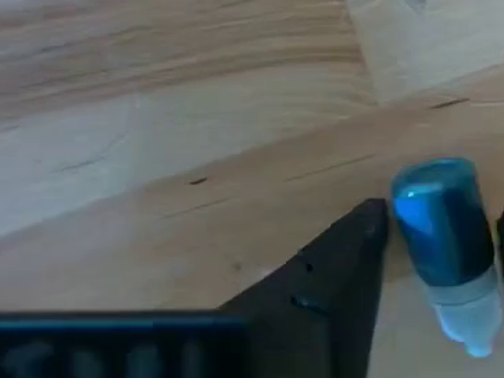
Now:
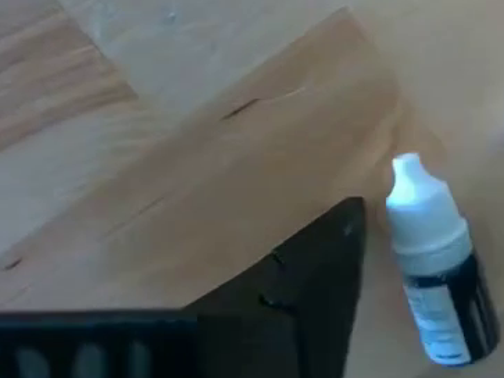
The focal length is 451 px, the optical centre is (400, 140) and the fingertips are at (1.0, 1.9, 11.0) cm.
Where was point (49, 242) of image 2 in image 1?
[239, 170]
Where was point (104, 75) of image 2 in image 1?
[343, 34]
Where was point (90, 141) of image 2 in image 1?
[309, 90]
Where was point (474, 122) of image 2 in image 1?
out of view
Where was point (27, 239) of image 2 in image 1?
[220, 162]
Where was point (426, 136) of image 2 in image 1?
out of view
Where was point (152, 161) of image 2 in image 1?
[354, 126]
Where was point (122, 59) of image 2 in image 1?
[364, 23]
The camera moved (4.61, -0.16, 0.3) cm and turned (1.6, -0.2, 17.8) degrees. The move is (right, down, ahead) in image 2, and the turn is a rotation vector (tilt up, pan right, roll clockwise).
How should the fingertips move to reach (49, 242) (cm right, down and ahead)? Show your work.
In image 1: (239, 170)
Lens distortion: small
Without the rotation = (239, 170) rotated by (-1.6, 0.2, -17.8) degrees = (259, 230)
Parallax in x = 259 - 49 = 210 px
Pixels from centre = 259 - 400 = -141 px
Depth = (focal length * move right - pixels from centre * move ahead) / parallax = (451 * 4.61 - (-141) * 0.3) / 210 = (2079.11 - (-42.3)) / 210 = 2121.41 / 210 = 10.1 cm
Right of the camera = (x - centre x) * depth / focal length = (49 - 400) * 10.1 / 451 = -7.9 cm
Down from the camera = (y - centre y) * depth / focal length = (242 - 140) * 10.1 / 451 = 2.3 cm
Offset = (right, down, depth) - fingertips = (-7.9, 2.3, 10.1) - (1.0, 1.9, 11.0) = (-8.9, 0.4, -0.9) cm
Between the fingers? no
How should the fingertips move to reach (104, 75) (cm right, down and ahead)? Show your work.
In image 1: (343, 34)
Lens distortion: small
Without the rotation = (343, 34) rotated by (-1.6, 0.2, -17.8) degrees = (317, 69)
Parallax in x = 317 - 104 = 213 px
Pixels from centre = 317 - 400 = -83 px
Depth = (focal length * move right - pixels from centre * move ahead) / parallax = (451 * 4.61 - (-83) * 0.3) / 213 = (2079.11 - (-24.9)) / 213 = 2104.01 / 213 = 9.9 cm
Right of the camera = (x - centre x) * depth / focal length = (104 - 400) * 9.9 / 451 = -6.5 cm
Down from the camera = (y - centre y) * depth / focal length = (75 - 140) * 9.9 / 451 = -1.4 cm
Offset = (right, down, depth) - fingertips = (-6.5, -1.4, 9.9) - (1.0, 1.9, 11.0) = (-7.5, -3.3, -1.1) cm
Between the fingers? no
